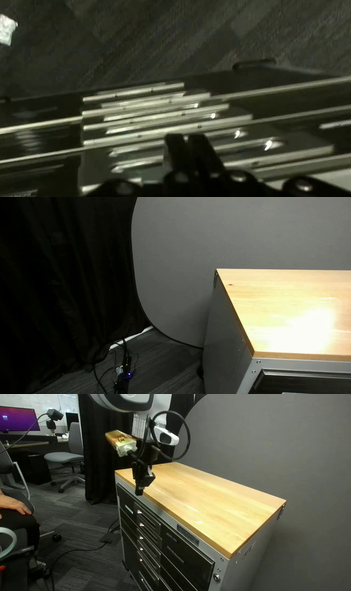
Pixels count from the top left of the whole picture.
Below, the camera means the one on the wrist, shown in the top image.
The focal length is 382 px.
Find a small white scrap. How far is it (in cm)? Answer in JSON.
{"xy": [4, 29], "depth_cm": 97.5}
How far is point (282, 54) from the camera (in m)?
1.086
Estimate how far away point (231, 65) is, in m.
1.077
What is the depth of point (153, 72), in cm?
105.5
